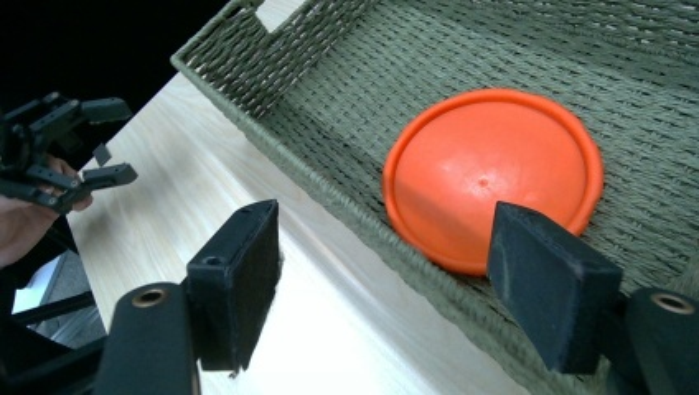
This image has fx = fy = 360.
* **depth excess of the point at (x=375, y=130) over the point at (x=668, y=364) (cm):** 29.1
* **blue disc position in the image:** not visible
